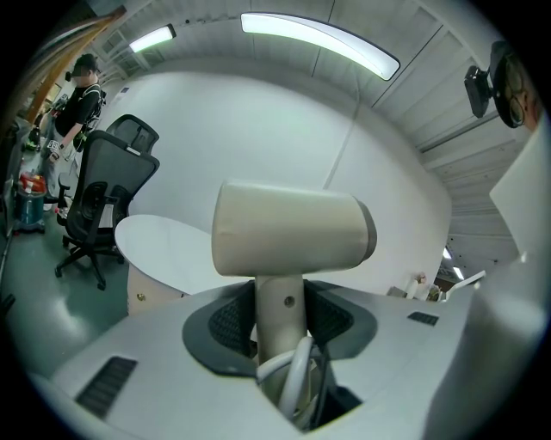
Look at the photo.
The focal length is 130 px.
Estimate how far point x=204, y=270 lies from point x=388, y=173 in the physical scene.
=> 1481 mm.
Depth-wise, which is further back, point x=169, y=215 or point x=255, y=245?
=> Point x=169, y=215.
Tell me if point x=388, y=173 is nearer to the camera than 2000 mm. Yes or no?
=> Yes.
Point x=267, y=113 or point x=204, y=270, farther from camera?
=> Point x=267, y=113.
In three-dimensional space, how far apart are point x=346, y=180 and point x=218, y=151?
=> 985 mm.
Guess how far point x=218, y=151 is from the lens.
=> 864 mm.
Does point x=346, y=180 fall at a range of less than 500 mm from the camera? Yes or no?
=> No.
